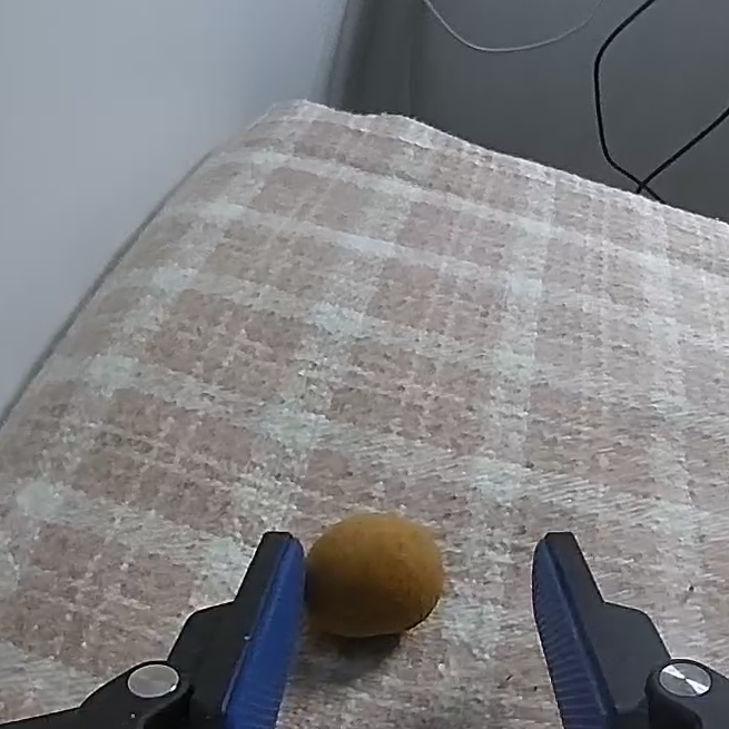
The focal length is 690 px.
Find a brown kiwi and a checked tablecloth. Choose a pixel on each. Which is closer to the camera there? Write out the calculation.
Brown kiwi: at (375, 577), depth ~ 11.7 cm
Checked tablecloth: at (656, 360), depth ~ 20.6 cm
Compare the depths: 11.7 < 20.6
Answer: brown kiwi
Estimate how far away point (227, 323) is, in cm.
18.0
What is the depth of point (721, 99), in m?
0.476
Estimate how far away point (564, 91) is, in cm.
50.2
